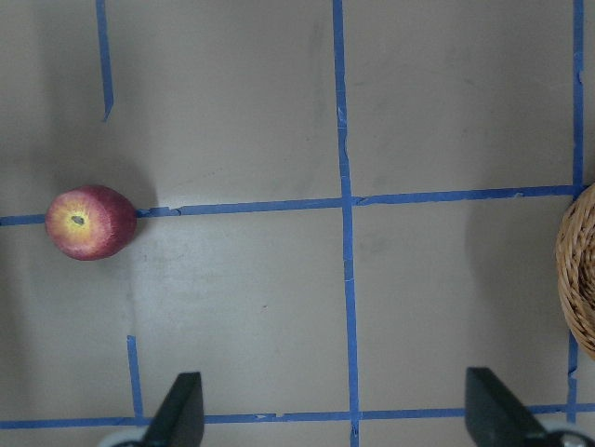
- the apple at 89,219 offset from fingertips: Left by 20.8 cm, then up by 3.4 cm, then forward by 24.8 cm
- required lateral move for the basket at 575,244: Right
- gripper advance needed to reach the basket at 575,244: 21.8 cm
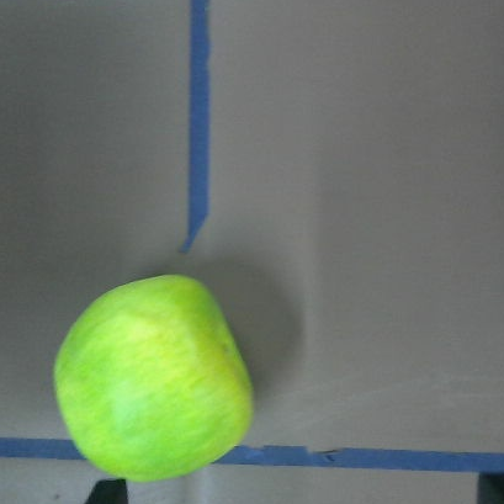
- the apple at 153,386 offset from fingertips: Left by 5.2 cm, then up by 1.0 cm, then forward by 6.6 cm
